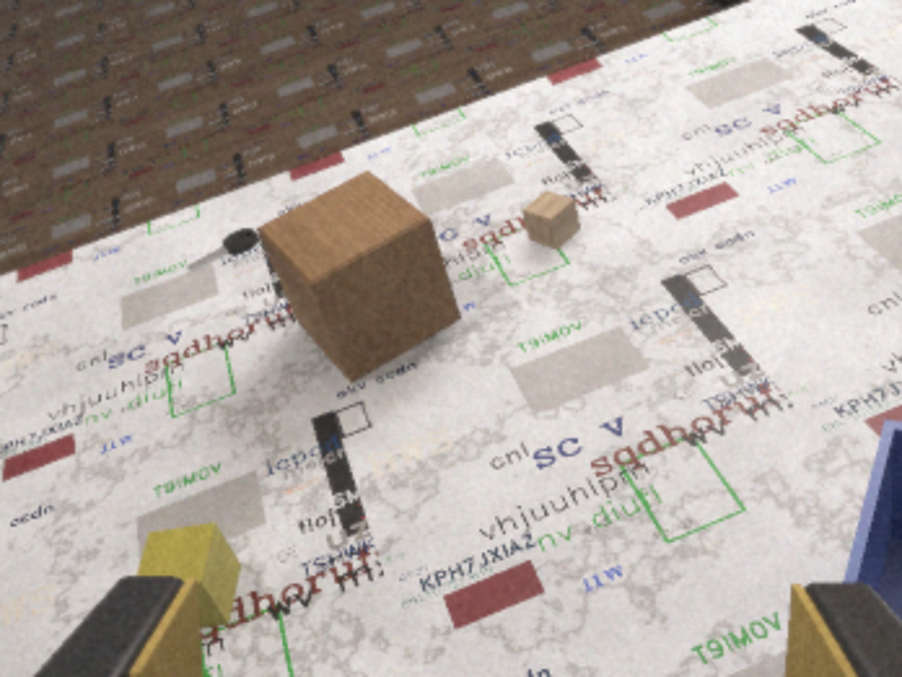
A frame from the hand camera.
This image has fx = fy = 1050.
Prompt: From where this photo was taken, how far away is the key? [centimetres] Format: JSON
Response: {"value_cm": 54.9}

Prompt: My fingers vs the cube located at (550,219): how far apart, left to right? [centimetres] Format: JSON Count right as positive.
Response: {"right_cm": 2.6}

Prompt: Determine the left-right offset of the key from the fingertips. [centimetres] Format: JSON Positive means right.
Response: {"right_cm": -13.9}

